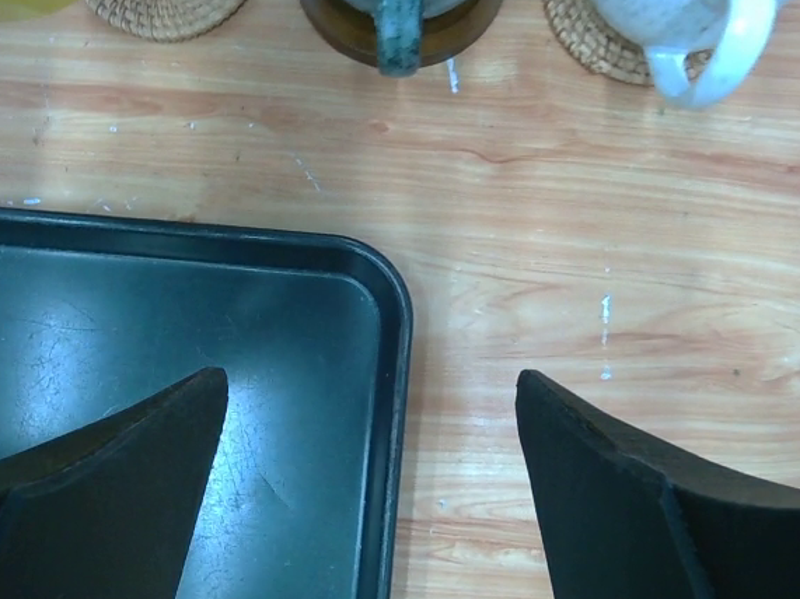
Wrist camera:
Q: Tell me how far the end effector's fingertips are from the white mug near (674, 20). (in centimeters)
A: 19.9 cm.
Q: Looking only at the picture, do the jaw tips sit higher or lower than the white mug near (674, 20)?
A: Lower.
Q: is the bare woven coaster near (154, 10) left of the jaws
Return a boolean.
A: True
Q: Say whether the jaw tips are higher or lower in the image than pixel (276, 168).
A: Lower.
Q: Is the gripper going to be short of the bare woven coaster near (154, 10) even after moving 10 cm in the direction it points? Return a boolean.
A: True
